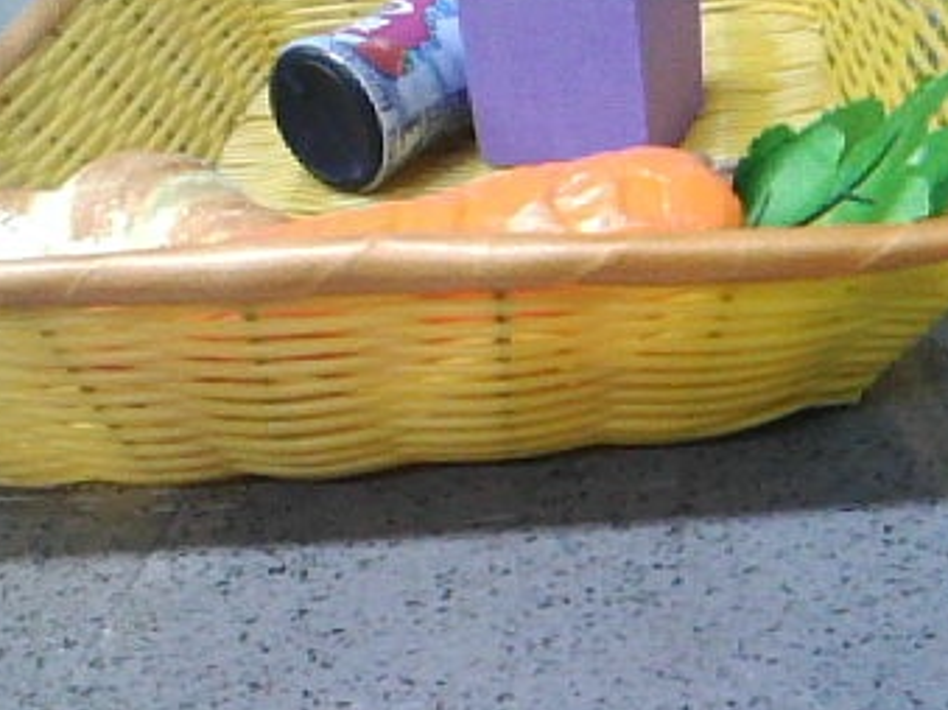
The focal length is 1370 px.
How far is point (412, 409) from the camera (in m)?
0.27
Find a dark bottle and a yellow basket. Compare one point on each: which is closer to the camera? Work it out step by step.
Dark bottle: pixel (359, 104), depth ~ 42.6 cm
Yellow basket: pixel (434, 361), depth ~ 26.1 cm
Depths: 26.1 < 42.6
Answer: yellow basket
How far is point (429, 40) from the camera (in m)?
0.44
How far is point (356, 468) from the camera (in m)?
0.29
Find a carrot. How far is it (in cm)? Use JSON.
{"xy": [532, 202], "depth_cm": 26.3}
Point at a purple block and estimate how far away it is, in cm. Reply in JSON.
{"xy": [583, 34], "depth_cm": 41.4}
